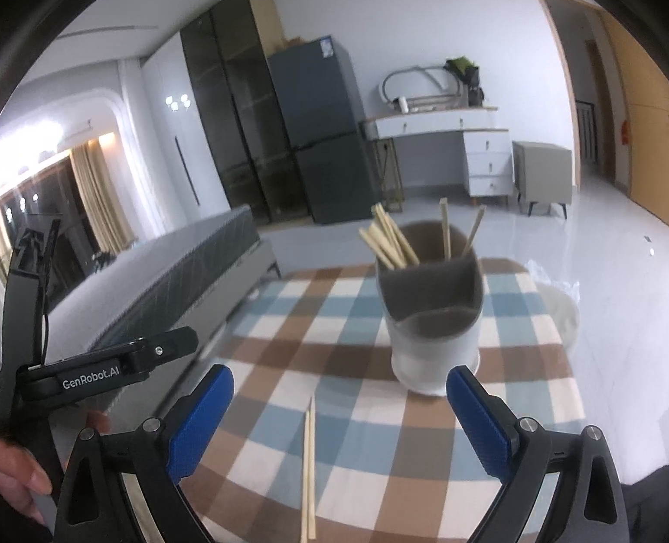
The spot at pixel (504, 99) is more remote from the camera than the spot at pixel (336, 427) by 118.3cm.
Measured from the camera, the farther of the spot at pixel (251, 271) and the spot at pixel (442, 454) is the spot at pixel (251, 271).
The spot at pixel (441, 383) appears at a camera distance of 26.6cm.
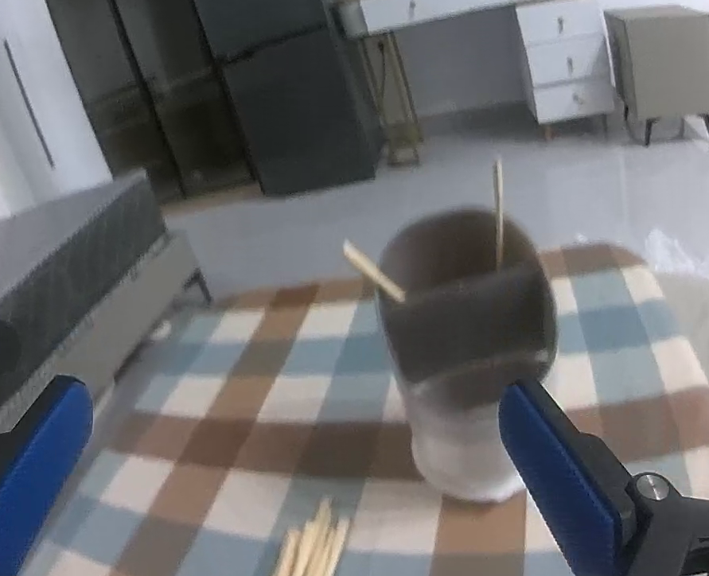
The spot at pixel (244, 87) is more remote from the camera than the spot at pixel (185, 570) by 145.4cm.
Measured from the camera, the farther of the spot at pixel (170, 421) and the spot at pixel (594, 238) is the spot at pixel (594, 238).
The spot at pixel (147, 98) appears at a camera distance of 197.3cm.
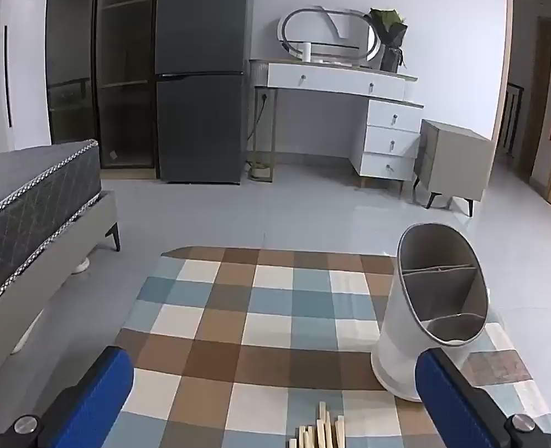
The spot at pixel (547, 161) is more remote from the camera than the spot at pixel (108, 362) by 239.8cm.
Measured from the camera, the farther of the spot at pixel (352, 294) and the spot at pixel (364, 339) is the spot at pixel (352, 294).
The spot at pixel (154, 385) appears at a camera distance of 34.2cm.
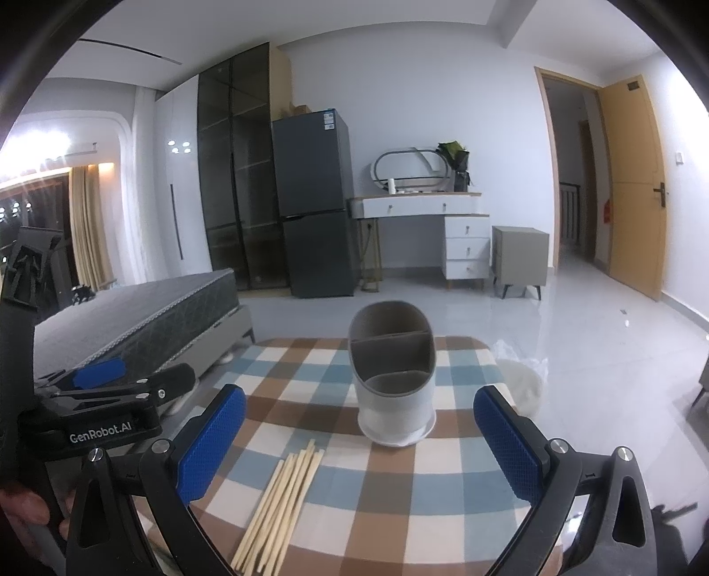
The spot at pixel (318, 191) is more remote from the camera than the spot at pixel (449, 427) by 139.6cm.
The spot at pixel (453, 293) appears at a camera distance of 191.7cm.
